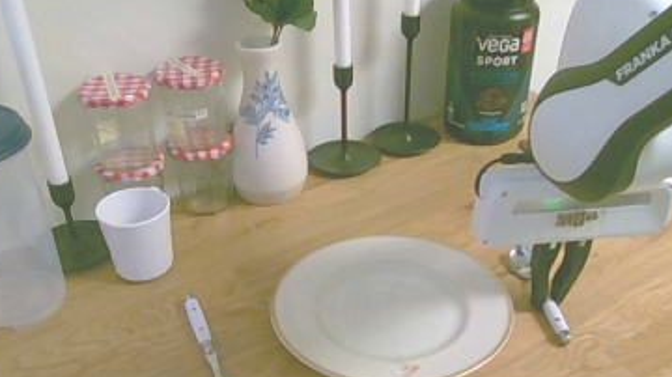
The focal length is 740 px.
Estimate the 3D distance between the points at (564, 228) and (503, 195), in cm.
8.3
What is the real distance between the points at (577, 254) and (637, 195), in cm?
8.4
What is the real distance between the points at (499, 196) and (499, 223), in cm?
3.1
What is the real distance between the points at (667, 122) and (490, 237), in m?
0.266
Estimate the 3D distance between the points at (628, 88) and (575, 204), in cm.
24.1
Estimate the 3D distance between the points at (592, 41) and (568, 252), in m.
0.243
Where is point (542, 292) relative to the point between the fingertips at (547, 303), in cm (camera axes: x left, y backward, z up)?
1.4, 2.6, 1.3
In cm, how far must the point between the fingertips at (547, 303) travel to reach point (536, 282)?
4.7
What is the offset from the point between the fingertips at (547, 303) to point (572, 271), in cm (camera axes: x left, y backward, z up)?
-1.4, 4.0, 3.5
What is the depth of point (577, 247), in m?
0.753
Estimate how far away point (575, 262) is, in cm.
76.6
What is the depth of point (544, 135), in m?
0.543
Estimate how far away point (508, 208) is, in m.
0.703
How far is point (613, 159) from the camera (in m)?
0.507
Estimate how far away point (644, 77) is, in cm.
46.9
